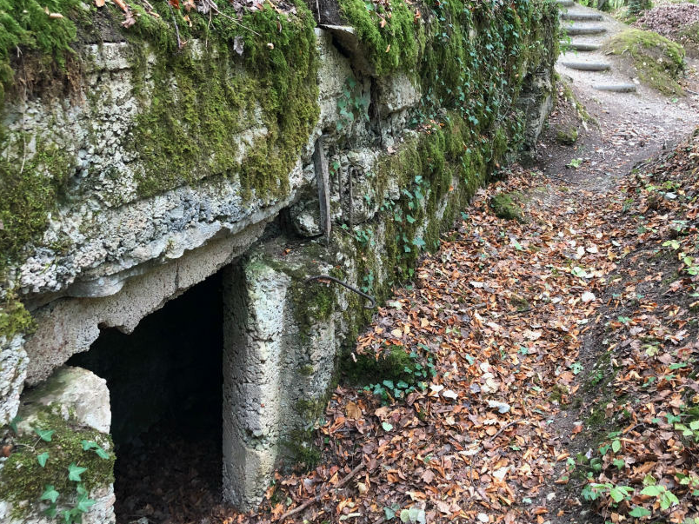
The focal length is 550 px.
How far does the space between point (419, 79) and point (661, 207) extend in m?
3.52

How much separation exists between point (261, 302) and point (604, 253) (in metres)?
4.57

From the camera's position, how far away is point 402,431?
4731 mm

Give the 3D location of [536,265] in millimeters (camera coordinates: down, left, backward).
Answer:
(44, -2363, -6819)

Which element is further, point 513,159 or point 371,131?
point 513,159

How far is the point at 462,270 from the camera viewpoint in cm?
650

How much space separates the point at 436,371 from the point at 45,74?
151 inches

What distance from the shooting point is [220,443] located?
6042 millimetres

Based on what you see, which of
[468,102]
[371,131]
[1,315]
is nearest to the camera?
[1,315]

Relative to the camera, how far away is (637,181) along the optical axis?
8.27m

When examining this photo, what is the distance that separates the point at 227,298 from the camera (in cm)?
462

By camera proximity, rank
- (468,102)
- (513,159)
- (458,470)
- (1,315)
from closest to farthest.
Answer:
(1,315) < (458,470) < (468,102) < (513,159)

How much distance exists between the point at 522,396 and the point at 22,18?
4.52m

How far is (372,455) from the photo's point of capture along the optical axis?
4.61 metres

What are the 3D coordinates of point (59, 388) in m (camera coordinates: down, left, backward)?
(0.70, 1.58, -3.07)

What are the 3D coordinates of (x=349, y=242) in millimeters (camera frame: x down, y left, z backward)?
(-187, 0, -5181)

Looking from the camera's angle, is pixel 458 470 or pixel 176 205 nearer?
pixel 176 205

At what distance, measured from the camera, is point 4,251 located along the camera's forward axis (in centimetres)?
258

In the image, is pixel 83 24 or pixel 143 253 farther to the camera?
pixel 143 253

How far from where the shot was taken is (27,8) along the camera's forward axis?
8.30ft

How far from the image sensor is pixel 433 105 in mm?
6761

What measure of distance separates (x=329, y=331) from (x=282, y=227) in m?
1.00

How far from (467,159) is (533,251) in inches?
61.4
